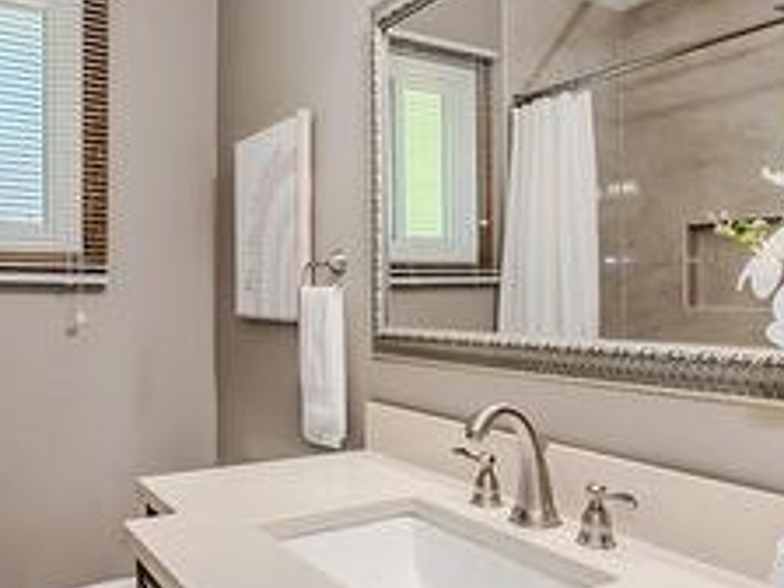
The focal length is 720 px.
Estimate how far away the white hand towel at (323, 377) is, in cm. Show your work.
Edges: (322, 285), (324, 448)
Physical size: about 37.3 cm
Size in the image = sqrt((324 - 322)^2 + (448 - 285)^2) = 163 px
Distance from the camera = focal length * physical size / size in the image = 720 * 37.3 / 163 = 164.8 cm
